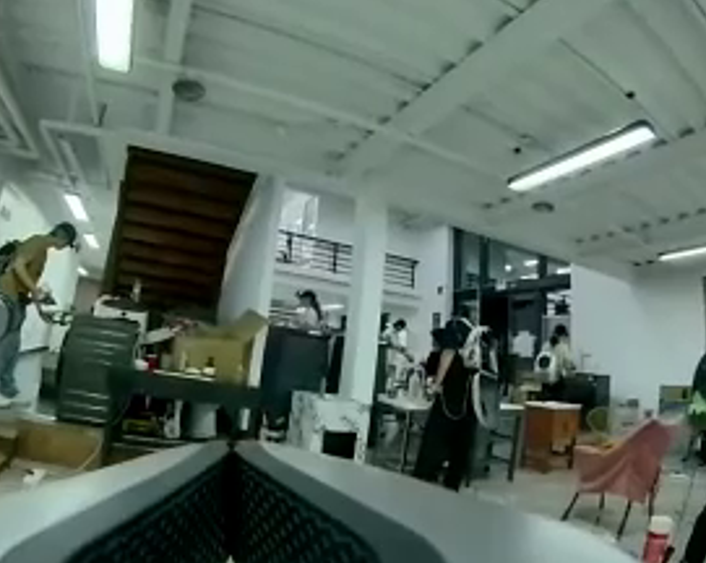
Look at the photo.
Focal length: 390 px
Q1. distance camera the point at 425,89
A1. 8.1ft.

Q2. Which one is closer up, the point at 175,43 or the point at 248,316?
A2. The point at 175,43.

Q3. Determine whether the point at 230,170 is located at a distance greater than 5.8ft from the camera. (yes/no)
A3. Yes.

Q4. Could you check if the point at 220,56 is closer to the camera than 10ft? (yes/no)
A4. Yes.

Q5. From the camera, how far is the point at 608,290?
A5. 17.8ft.

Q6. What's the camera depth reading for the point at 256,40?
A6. 6.6ft.

